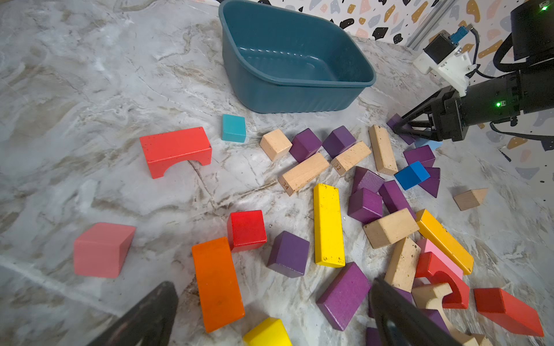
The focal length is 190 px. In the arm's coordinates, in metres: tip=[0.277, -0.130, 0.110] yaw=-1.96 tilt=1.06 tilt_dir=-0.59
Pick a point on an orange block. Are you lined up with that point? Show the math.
Orange block: at (217, 284)
Going straight down, the gripper lands at: (239, 296)
Gap right in the picture ~ -0.023 m
Gap up in the picture ~ 0.006 m
Picture right, in the arm's axes = (cos(yaw), sin(yaw)) = (cos(-1.96), sin(-1.96)) = (-0.379, -0.925)
Picture up, in the arm's axes = (-sin(yaw), cos(yaw)) = (0.925, -0.379)
Move = gap right * picture right + gap up * picture up = -0.023 * (-0.379, -0.925) + 0.006 * (0.925, -0.379) = (0.014, 0.019) m
Goal = tip + move = (0.277, -0.130) + (0.014, 0.019) = (0.291, -0.111) m
Distance to move = sqrt(0.014**2 + 0.019**2) = 0.024 m
Lined up (within 0.02 m)? 0.024 >= 0.02, so no
